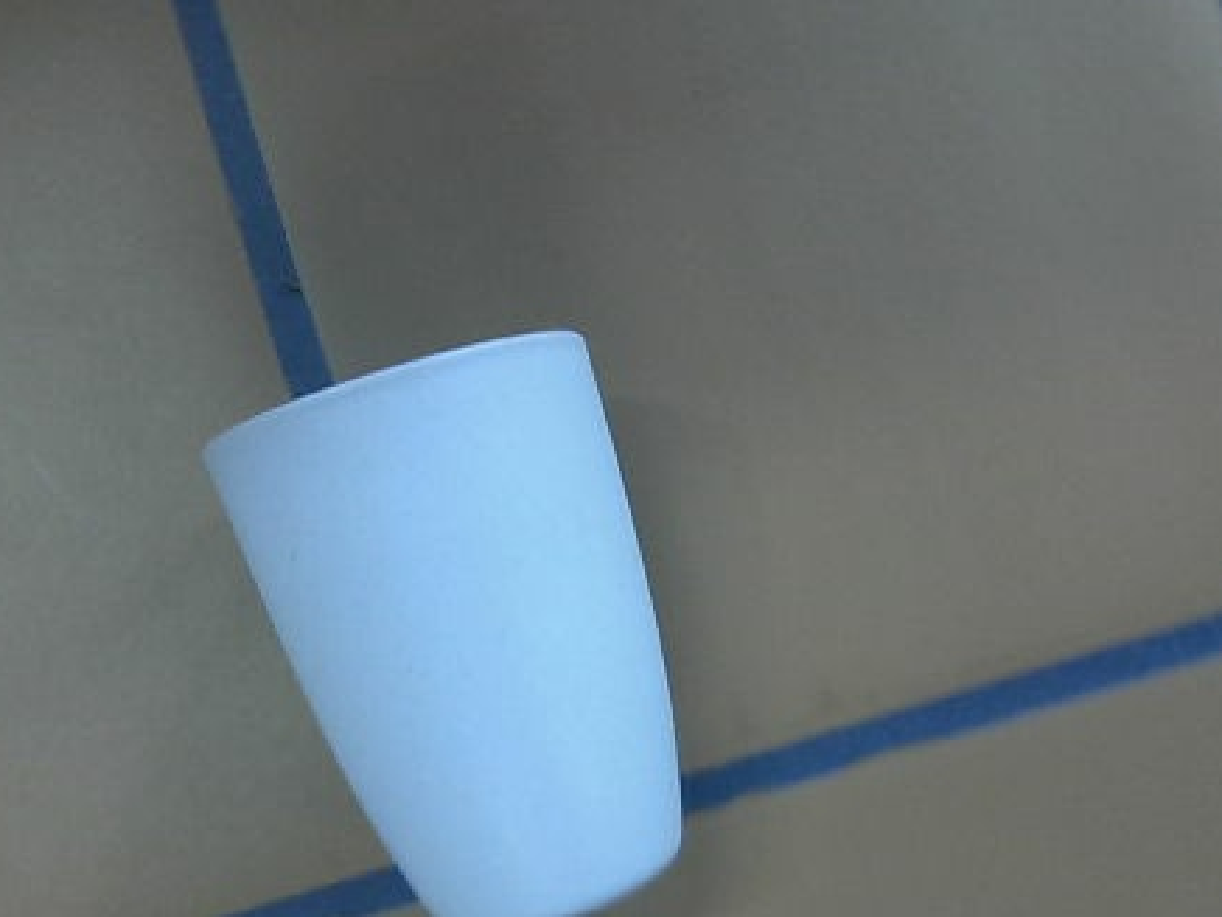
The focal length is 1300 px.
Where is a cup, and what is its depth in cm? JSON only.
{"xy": [427, 508], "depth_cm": 22.7}
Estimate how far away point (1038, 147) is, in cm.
30.9
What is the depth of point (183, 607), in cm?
29.8
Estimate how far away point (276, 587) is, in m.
0.25
